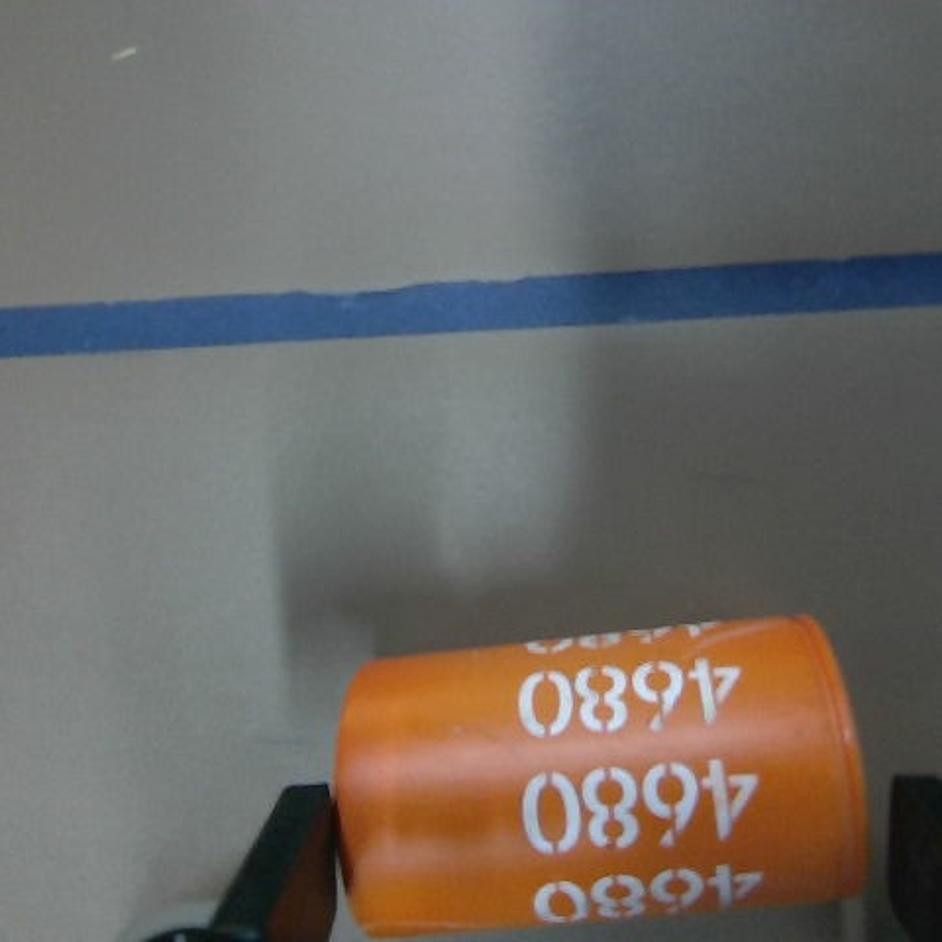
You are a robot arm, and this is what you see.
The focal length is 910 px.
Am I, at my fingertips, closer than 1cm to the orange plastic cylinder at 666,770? No.
